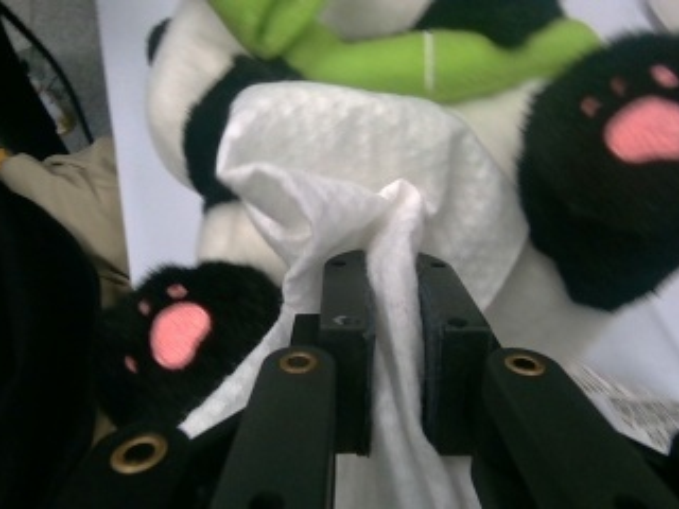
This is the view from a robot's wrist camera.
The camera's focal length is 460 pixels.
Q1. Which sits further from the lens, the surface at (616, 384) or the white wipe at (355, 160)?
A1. surface at (616, 384)

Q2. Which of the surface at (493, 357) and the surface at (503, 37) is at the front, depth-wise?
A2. surface at (493, 357)

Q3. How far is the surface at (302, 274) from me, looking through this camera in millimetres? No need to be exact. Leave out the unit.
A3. 103

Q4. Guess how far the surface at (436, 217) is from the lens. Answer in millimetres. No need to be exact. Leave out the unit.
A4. 116

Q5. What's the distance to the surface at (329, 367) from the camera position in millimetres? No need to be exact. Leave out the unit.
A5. 67

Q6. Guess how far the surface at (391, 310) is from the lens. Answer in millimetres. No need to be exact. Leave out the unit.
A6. 91

